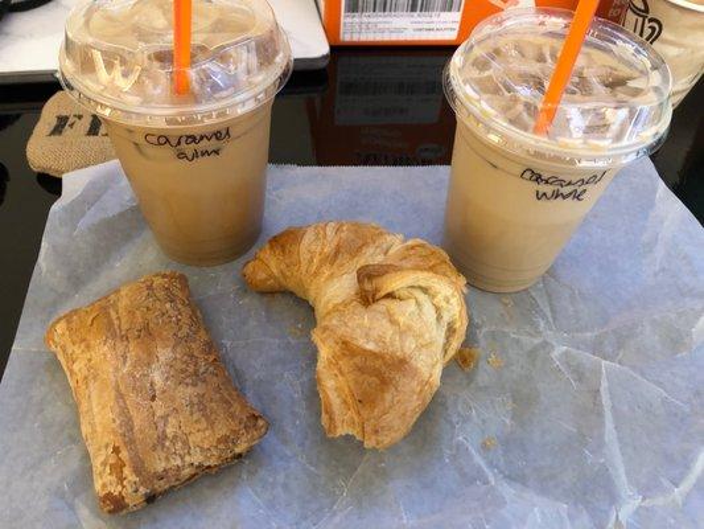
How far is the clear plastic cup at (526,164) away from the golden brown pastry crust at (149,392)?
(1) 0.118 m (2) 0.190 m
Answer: (2)
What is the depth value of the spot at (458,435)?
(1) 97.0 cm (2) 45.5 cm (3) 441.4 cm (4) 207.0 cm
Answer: (2)
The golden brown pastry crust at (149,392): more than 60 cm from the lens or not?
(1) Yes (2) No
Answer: (2)
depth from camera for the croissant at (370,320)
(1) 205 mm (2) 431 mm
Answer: (2)
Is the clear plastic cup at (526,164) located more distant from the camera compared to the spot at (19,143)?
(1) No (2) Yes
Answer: (1)
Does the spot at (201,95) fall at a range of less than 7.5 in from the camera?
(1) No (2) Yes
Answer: (1)
